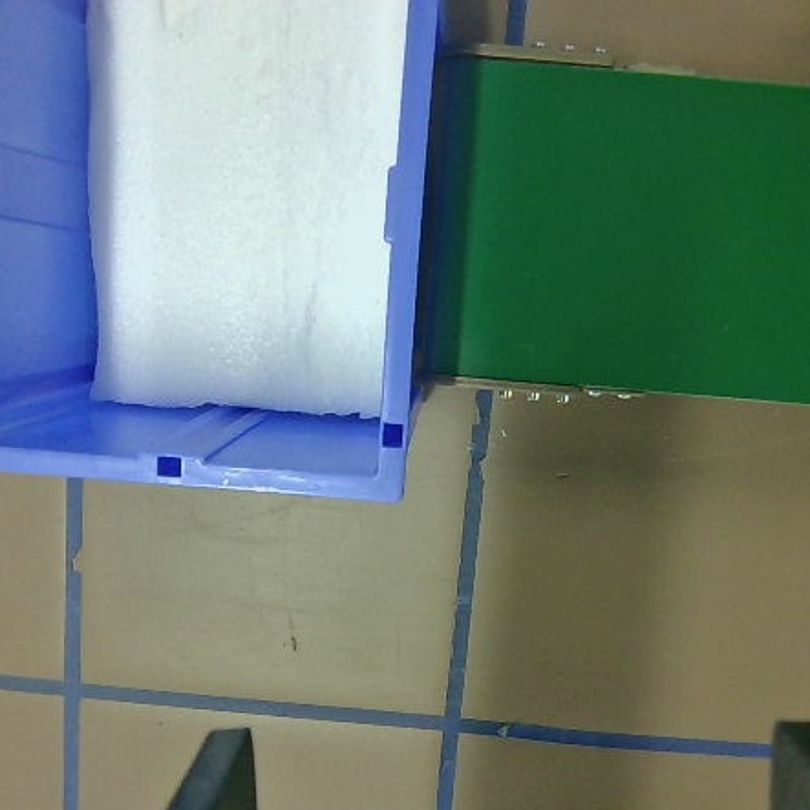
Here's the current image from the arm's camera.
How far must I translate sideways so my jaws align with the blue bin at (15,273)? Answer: For the blue bin at (15,273): 8.3 in to the left.
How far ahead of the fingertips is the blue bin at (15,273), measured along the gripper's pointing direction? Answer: About 9.6 in.
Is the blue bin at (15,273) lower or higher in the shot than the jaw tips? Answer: In the shot, the blue bin at (15,273) appears higher than the jaw tips.
